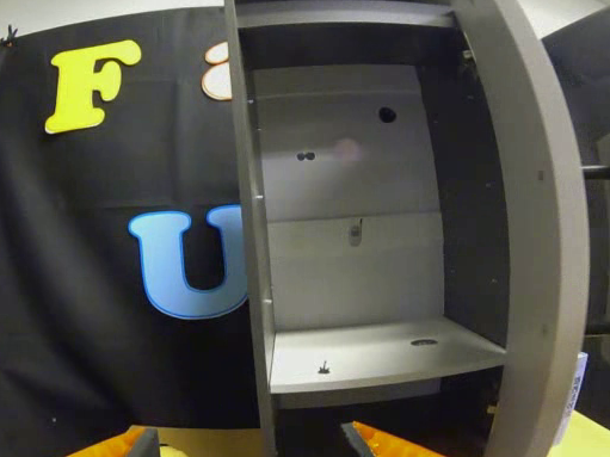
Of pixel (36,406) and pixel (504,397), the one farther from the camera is pixel (36,406).
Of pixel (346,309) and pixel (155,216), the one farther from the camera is pixel (155,216).
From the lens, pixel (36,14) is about 82.4cm away.
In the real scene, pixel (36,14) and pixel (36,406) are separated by 139.2cm, point to point.
